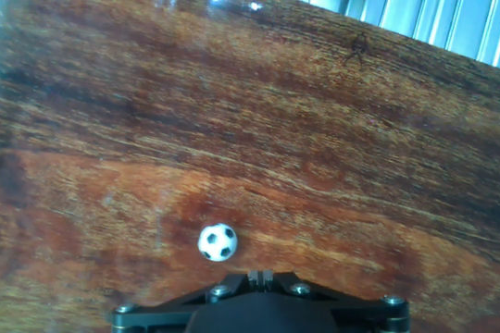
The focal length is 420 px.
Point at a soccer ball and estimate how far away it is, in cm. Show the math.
Pixel: (217, 241)
Edges: (199, 247), (236, 238)
Size in pixels = √((236 - 199)² + (247 - 238)²) = 38 px
Physical size ≈ 3.3 cm
Distance = focal length × physical size / size in pixels = 420 × 3.3 / 38 = 36.5 cm
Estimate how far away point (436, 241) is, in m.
0.435
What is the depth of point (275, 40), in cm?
38.8
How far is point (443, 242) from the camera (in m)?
0.437
